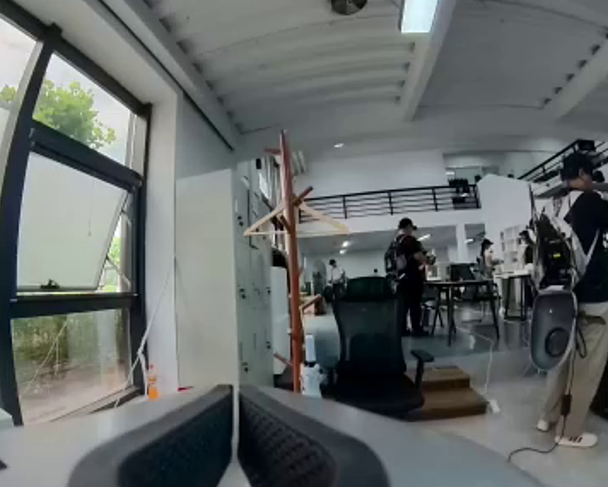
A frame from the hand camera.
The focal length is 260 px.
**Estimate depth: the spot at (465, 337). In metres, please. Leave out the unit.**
3.342

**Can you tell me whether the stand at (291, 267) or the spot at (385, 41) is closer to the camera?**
stand at (291, 267)

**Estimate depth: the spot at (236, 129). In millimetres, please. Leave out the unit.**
2726

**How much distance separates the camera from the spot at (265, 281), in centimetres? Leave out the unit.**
204.7

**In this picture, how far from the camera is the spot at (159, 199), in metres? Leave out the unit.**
1.536

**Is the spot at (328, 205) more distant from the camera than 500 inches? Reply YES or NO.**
NO

